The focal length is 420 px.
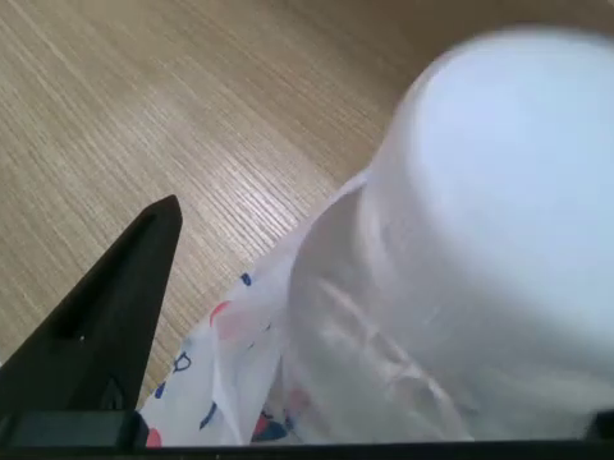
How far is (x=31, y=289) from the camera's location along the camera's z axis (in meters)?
0.187

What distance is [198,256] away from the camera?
19.1cm

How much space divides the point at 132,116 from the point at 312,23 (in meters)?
0.116

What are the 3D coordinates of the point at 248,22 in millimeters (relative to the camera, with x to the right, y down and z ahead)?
(-34, -123, 246)

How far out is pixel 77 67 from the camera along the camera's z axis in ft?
0.776

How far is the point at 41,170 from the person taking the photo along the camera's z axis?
211mm

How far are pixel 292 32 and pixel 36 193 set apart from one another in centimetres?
16.2

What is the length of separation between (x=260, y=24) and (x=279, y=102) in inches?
2.31

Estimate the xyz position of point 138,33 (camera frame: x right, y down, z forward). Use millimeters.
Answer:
(-98, -115, 244)

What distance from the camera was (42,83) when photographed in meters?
0.232

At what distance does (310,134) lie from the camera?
21.4cm

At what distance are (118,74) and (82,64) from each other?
0.024 meters

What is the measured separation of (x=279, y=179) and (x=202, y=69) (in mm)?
84

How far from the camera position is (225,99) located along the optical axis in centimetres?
22.4

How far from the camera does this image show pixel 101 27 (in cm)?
24.8

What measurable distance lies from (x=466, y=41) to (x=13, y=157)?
0.832 feet

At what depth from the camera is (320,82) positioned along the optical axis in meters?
0.227

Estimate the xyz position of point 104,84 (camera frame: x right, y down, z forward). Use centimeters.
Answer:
(-11.2, -8.0, 23.1)
